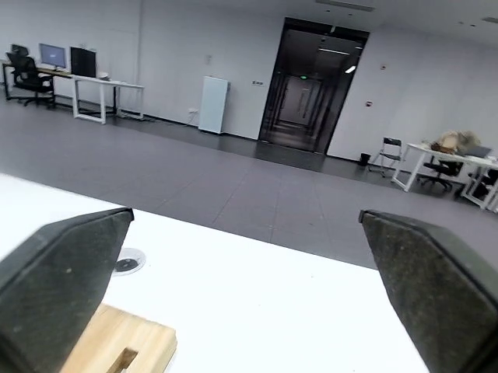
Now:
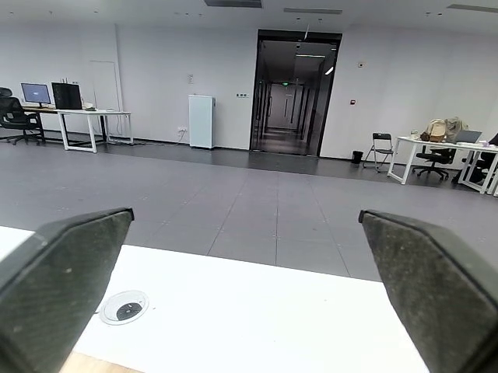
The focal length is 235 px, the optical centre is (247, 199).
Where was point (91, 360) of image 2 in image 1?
hidden
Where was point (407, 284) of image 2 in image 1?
on the gripper
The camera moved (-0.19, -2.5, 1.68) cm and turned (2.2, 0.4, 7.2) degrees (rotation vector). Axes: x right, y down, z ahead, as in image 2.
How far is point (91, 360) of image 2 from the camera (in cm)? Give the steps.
Same point in image 1: hidden, so can't triangulate
Depth ≈ 24.8 cm
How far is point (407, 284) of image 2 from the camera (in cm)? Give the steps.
Same point in image 1: it moves with the camera, so can't triangulate
Depth ≈ 7.4 cm
